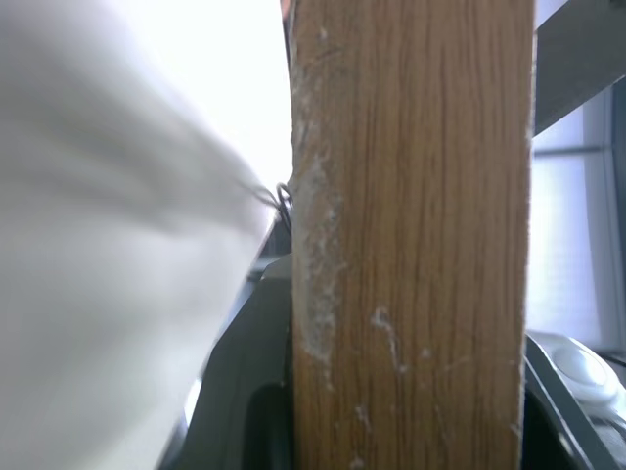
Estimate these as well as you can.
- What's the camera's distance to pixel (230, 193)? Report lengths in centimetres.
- 28 cm.
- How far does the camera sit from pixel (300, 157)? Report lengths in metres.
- 0.06 m.
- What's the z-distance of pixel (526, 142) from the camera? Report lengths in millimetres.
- 55 mm.
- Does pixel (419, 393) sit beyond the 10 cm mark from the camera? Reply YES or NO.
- NO.
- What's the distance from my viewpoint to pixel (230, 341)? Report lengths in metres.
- 0.06 m.
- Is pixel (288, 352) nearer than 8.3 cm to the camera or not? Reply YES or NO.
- YES.
